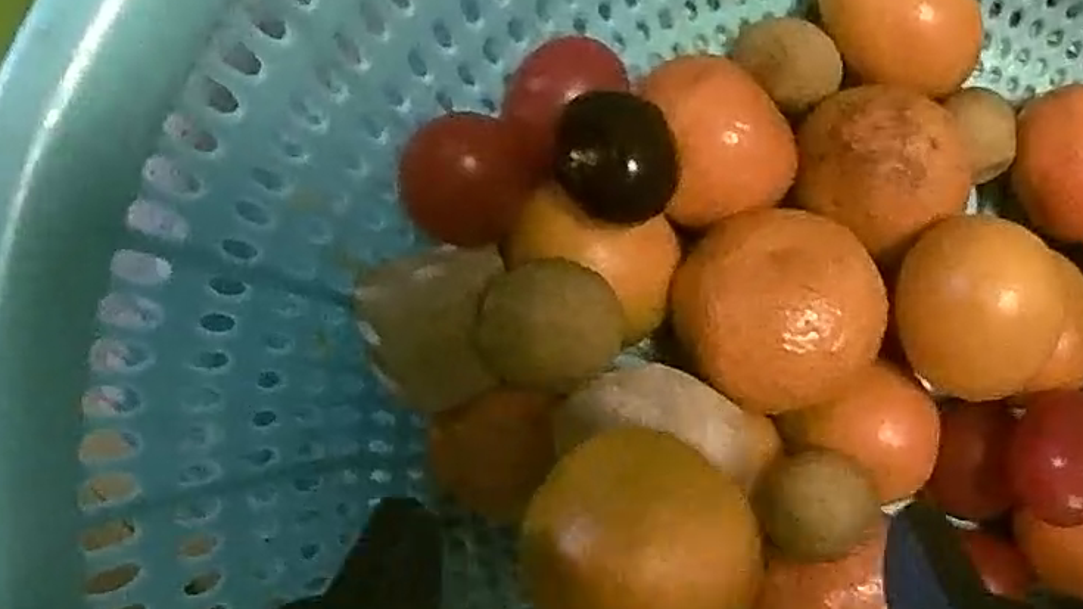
Toward which side of the image, left or right, must the orange at x=777, y=300 move to be horizontally centred?
left
Would you say the orange at x=777, y=300 is wider than 8.7 cm?
no
